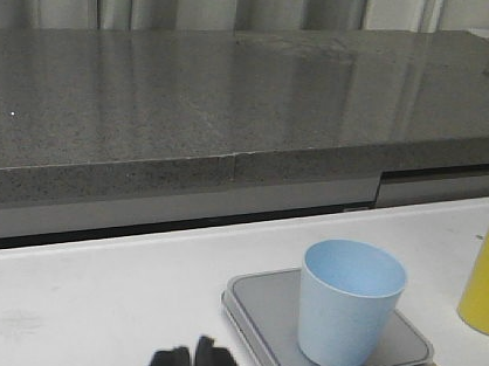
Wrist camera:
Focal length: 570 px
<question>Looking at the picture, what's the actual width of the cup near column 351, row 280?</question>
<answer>2.6 inches.</answer>
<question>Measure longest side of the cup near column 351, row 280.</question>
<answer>4.0 inches.</answer>
